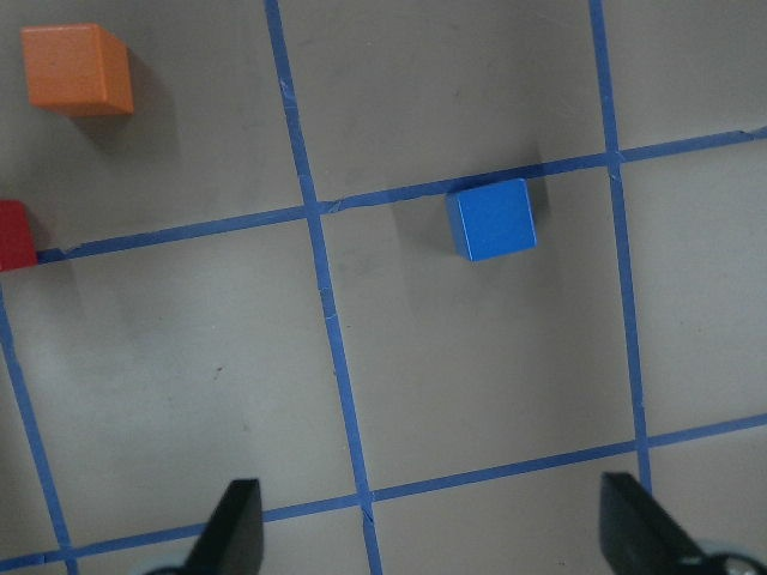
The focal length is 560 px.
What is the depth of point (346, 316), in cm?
44.0
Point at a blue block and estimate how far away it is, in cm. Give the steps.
Pixel: (491, 216)
Endpoints: (484, 186), (499, 256)
Span in the image = sqrt((499 - 484)**2 + (256 - 186)**2) = 72 px
True span ~ 5.0 cm
Distance = focal length * true span / span in the image = 560 * 5.0 / 72 = 38.9 cm
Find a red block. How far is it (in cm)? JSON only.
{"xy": [17, 248], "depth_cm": 39.5}
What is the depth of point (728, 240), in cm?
45.1
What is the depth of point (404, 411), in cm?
45.5
